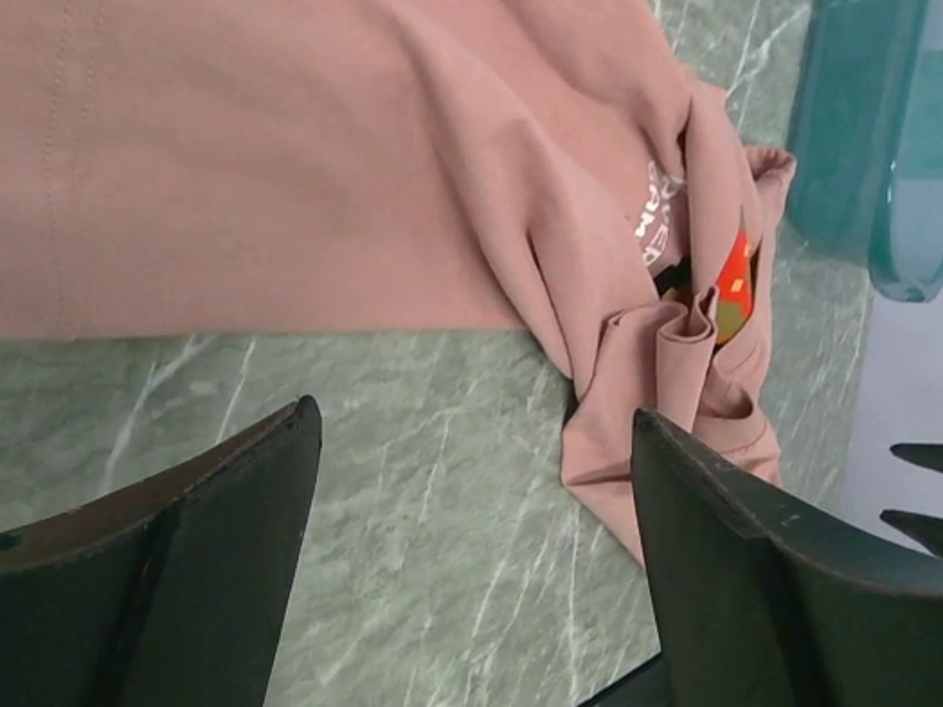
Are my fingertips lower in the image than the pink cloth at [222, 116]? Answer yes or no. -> yes
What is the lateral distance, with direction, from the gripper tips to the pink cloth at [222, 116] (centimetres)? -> left by 8.2
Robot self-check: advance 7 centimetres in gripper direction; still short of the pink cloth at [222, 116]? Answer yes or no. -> yes
